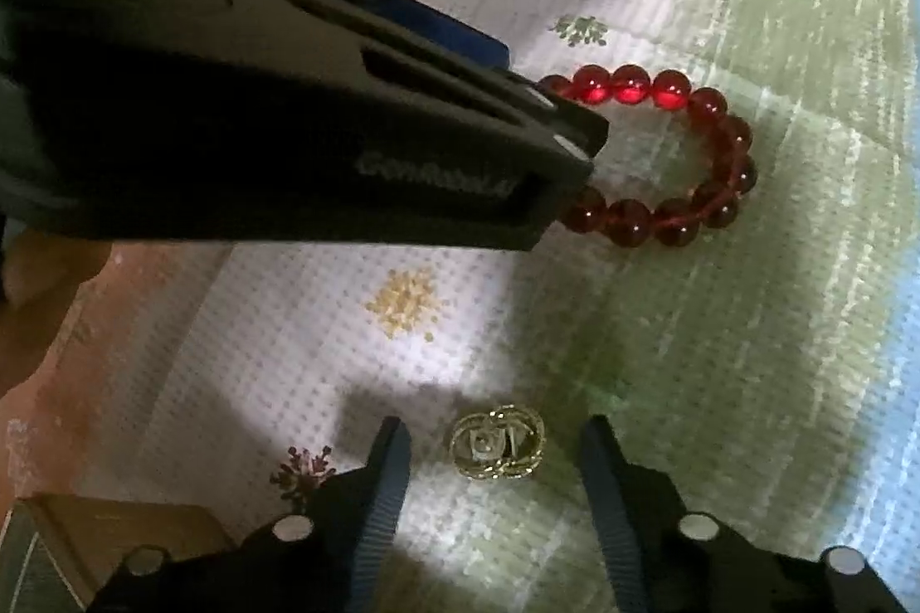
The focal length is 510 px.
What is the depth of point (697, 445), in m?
0.120
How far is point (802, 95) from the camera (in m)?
0.143
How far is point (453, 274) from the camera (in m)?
0.143
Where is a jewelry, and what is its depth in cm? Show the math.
Position in the image: (500, 444)
Edges: (448, 444), (545, 439)
Apparent span = √((545 - 448)² + (444 - 439)²) = 97 px
Real span ≈ 2.5 cm
Depth = focal length × real span / apparent span = 510 × 2.5 / 97 = 13.1 cm
